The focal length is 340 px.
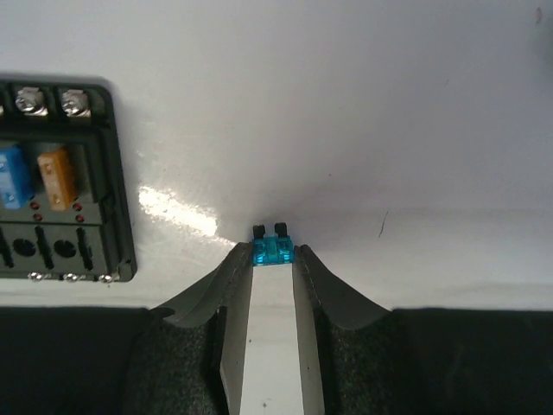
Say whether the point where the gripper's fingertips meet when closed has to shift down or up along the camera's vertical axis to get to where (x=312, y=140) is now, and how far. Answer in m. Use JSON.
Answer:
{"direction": "up", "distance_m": 0.046}

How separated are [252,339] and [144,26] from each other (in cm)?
15.3

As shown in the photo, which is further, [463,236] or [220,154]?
[463,236]

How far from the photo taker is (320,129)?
134 mm

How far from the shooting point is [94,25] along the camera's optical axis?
0.381ft

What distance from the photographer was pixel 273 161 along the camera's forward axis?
14.0 centimetres

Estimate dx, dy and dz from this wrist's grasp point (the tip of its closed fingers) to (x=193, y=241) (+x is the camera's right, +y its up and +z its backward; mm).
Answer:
(-33, 3, -7)

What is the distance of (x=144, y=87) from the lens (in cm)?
12.6

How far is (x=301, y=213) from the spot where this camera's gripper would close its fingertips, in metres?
0.023

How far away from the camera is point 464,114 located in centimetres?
13.3

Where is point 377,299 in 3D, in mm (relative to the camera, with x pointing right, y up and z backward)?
(50, -46, -174)

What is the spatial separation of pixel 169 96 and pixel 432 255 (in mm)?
137

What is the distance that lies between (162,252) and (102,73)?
0.259 ft

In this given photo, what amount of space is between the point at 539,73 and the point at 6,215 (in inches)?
8.17

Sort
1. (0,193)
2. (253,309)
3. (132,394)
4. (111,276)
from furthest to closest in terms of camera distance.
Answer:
(253,309) > (111,276) > (0,193) > (132,394)

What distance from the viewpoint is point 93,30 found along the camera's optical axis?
0.117 metres

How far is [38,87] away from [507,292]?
0.753 feet

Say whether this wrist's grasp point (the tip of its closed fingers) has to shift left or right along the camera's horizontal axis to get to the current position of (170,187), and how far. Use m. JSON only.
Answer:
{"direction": "left", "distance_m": 0.040}

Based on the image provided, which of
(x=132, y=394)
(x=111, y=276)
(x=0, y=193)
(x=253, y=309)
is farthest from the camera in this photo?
(x=253, y=309)

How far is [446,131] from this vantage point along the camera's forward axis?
0.136 meters

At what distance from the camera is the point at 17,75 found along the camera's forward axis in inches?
4.82

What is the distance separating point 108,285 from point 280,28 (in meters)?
0.139

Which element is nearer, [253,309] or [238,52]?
[238,52]

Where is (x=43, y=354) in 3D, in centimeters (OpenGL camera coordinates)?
(-2.1, -1.3, -3.0)

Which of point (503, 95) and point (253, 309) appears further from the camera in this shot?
point (253, 309)

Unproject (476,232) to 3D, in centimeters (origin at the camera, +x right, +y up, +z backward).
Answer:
(9.3, -1.0, -15.8)

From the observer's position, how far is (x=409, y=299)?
17.5 centimetres
